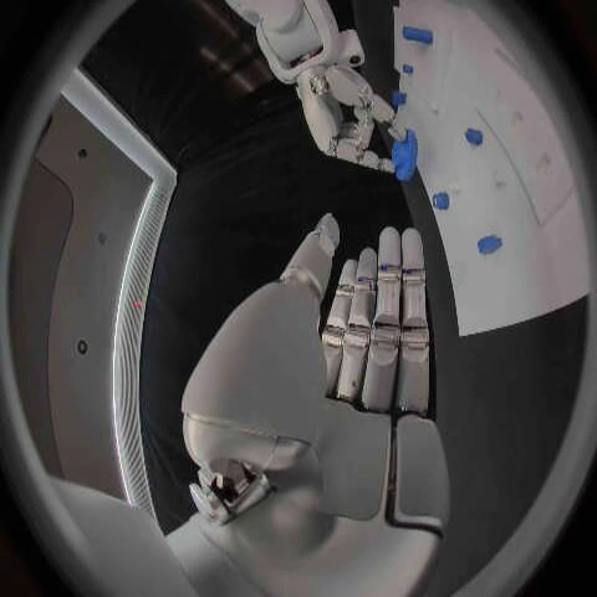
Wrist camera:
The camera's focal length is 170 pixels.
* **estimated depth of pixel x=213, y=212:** 104.1 cm
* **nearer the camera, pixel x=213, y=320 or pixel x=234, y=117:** Pixel x=213, y=320
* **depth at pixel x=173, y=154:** 129.6 cm
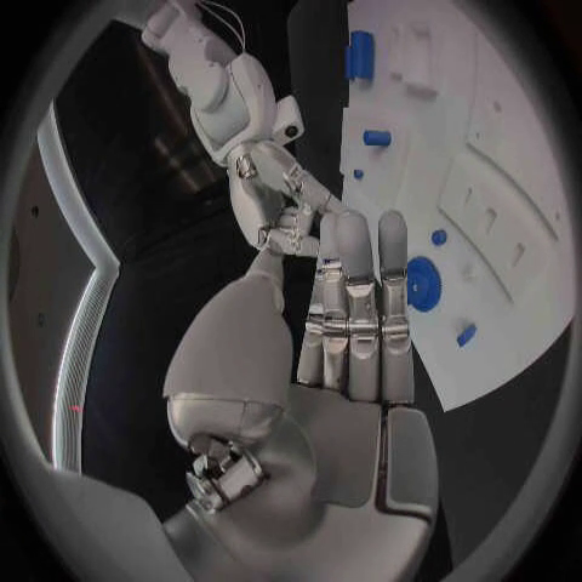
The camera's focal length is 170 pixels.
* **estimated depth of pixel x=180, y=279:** 99.2 cm
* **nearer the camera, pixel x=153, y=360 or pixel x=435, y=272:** Pixel x=435, y=272
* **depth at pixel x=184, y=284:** 96.3 cm
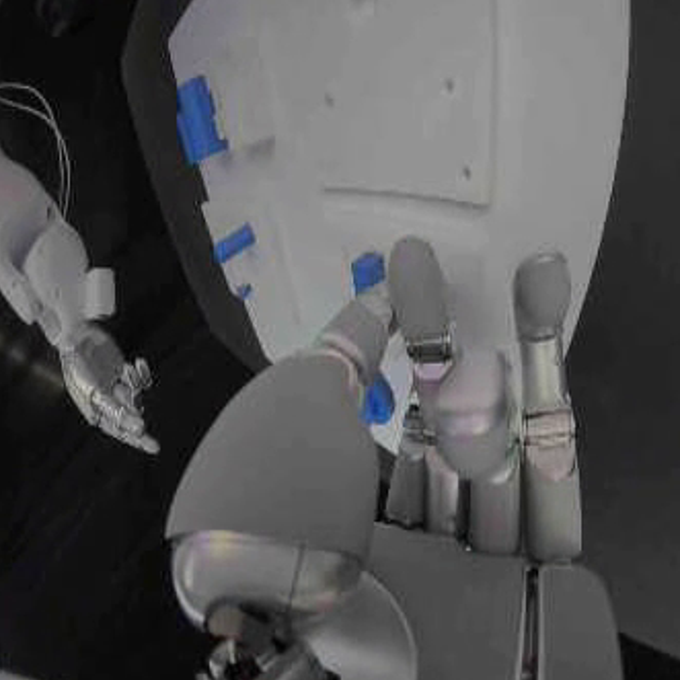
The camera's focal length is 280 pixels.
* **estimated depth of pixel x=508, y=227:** 11.5 cm
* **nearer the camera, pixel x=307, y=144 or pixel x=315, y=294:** Pixel x=307, y=144
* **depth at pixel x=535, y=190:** 9.7 cm
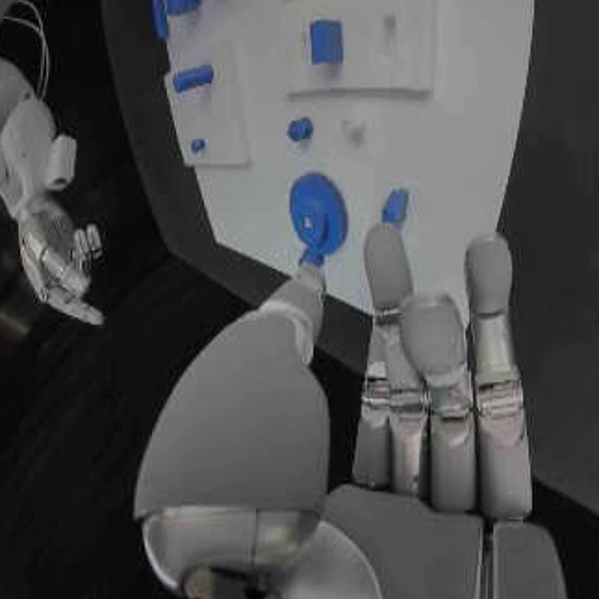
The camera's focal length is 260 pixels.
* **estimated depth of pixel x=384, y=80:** 13.2 cm
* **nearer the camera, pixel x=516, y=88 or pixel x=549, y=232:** Pixel x=516, y=88
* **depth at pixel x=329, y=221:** 22.1 cm
